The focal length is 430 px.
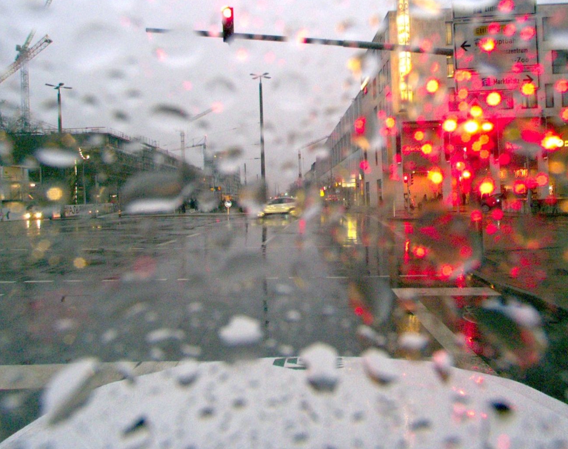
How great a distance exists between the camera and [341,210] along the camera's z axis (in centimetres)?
5659

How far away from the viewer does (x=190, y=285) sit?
741cm

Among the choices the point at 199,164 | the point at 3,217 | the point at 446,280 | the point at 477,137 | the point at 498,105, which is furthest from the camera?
the point at 3,217

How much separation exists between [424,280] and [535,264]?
2839 millimetres

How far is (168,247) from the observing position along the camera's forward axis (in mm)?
13183

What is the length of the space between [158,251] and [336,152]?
151ft

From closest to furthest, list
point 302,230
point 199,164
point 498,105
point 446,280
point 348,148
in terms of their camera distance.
1. point 446,280
2. point 302,230
3. point 199,164
4. point 498,105
5. point 348,148

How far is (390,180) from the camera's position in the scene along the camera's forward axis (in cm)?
5008

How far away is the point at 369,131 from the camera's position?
54.8 m

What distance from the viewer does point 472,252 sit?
10600mm

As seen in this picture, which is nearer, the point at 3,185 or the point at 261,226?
the point at 261,226

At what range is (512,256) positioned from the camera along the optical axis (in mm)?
9832

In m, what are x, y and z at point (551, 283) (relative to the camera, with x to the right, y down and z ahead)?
(4.23, 0.91, 6.61)

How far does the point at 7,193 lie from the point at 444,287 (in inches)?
3066

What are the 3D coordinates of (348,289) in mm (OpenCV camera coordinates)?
(8645, 8332, 56018)

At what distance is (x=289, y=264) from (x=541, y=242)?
7.14 m

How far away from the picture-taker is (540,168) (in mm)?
43419

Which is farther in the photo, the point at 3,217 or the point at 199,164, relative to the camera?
the point at 3,217

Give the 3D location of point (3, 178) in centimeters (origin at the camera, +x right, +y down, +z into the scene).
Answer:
(-4383, -723, 6861)

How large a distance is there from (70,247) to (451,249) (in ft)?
37.0

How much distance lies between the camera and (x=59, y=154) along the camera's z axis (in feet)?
154

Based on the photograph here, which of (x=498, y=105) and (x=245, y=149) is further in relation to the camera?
(x=498, y=105)

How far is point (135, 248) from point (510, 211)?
22.6 meters
